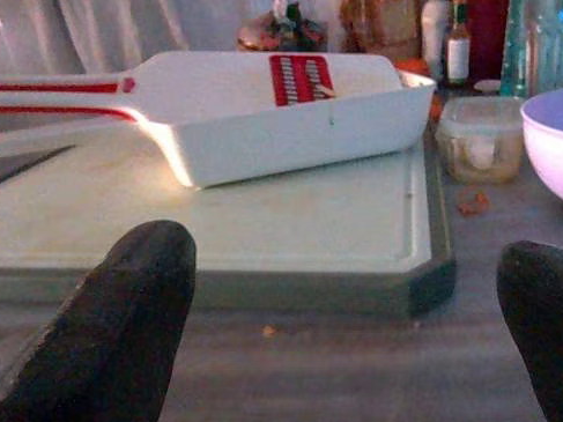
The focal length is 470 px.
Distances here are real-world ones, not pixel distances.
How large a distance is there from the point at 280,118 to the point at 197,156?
0.199ft

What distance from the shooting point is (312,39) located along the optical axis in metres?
0.62

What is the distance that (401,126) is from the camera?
0.33 meters

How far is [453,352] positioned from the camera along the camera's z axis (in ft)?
0.63

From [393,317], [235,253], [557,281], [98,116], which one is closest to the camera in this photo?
[557,281]

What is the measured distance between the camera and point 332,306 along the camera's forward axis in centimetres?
21.9

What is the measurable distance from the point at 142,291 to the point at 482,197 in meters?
0.29

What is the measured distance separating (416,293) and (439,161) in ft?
0.55

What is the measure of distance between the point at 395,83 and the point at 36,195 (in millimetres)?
297

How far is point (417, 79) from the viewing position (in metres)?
0.37

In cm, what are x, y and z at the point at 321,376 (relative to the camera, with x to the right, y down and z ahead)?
(1.7, 6.9, 19.3)

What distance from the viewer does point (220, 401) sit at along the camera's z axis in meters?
0.19

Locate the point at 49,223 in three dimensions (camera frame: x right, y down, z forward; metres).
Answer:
(-0.156, 0.009, 0.329)

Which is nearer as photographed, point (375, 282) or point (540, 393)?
point (540, 393)

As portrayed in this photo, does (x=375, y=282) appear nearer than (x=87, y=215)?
Yes

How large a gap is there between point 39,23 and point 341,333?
892 millimetres

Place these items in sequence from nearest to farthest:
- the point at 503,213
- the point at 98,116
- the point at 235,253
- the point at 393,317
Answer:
the point at 393,317 → the point at 235,253 → the point at 503,213 → the point at 98,116

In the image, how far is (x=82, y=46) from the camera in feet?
2.74

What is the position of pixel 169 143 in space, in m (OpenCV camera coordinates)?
(-0.074, -0.044, 0.320)

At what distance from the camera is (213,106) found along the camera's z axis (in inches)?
13.22

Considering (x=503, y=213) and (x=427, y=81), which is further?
(x=427, y=81)

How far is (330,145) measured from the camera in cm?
32.5
